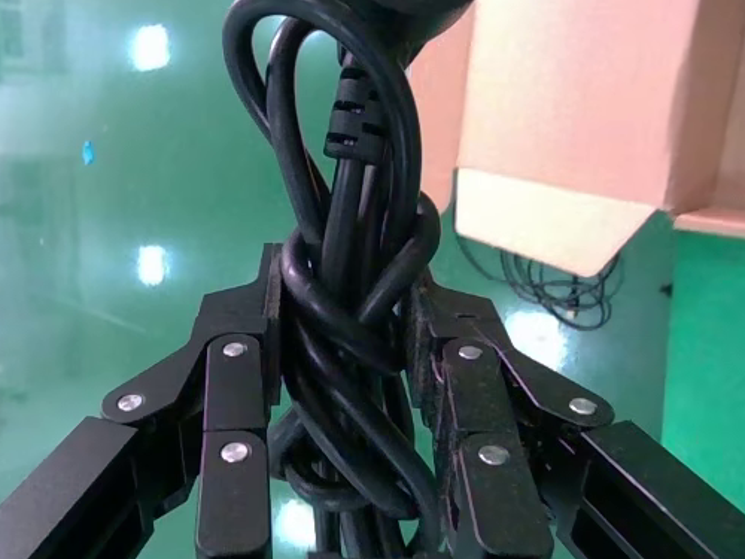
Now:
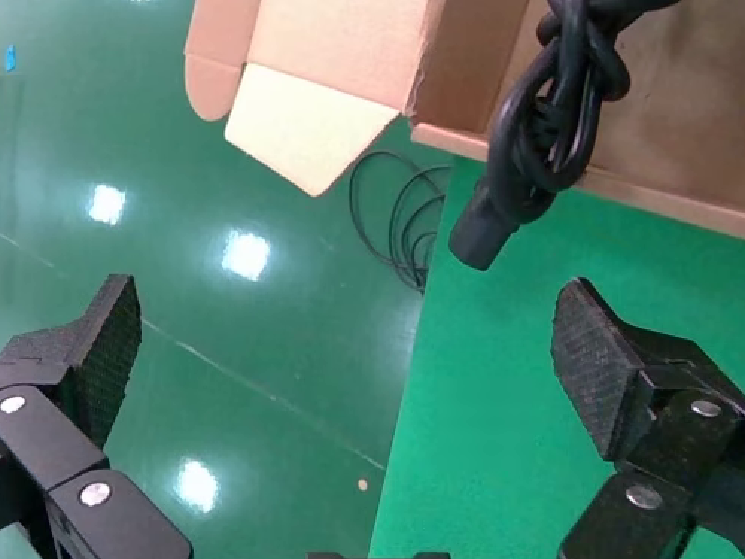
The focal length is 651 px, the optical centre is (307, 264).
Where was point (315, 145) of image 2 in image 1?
[572, 237]
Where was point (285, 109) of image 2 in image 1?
[523, 207]
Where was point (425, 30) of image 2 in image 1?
[670, 149]
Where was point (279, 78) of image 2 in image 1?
[504, 181]
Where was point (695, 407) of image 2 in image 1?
on the gripper
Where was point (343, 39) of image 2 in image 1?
[575, 152]
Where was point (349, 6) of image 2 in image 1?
[576, 126]
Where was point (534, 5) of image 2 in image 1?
[737, 110]
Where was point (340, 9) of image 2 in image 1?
[566, 128]
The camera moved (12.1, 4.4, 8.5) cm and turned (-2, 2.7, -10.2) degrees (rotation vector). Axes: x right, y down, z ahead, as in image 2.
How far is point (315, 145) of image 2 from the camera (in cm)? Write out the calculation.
In image 1: (572, 237)
Lens distortion: small
Without the rotation = (572, 237) rotated by (2, -2.7, 10.2) degrees = (540, 259)
Disparity in x = 540 - 315 = 225 px
Pixels from centre = 540 - 307 = 233 px
Depth = (focal length * move right - pixels from centre * move ahead) / disparity = (651 * 12.1 - 233 * 8.5) / 225 = (7877.1 - 1980.5) / 225 = 5896.6 / 225 = 26.2 cm
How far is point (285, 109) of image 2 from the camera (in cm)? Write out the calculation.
In image 1: (523, 207)
Lens distortion: small
Without the rotation = (523, 207) rotated by (2, -2.7, 10.2) degrees = (499, 221)
Disparity in x = 499 - 285 = 214 px
Pixels from centre = 499 - 307 = 192 px
Depth = (focal length * move right - pixels from centre * move ahead) / disparity = (651 * 12.1 - 192 * 8.5) / 214 = (7877.1 - 1632) / 214 = 6245.1 / 214 = 29.2 cm
